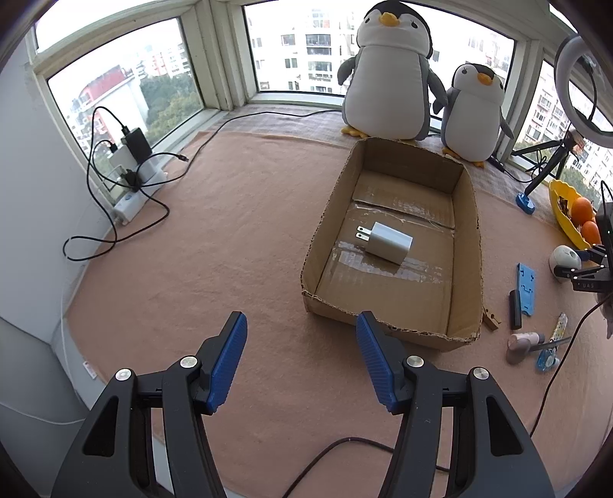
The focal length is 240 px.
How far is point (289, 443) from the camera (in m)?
0.171
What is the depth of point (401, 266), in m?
0.257
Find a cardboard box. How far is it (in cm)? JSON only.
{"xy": [466, 245], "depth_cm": 23.0}
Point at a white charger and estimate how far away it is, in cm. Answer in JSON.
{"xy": [387, 243], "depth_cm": 24.0}
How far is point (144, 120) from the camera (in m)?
0.380
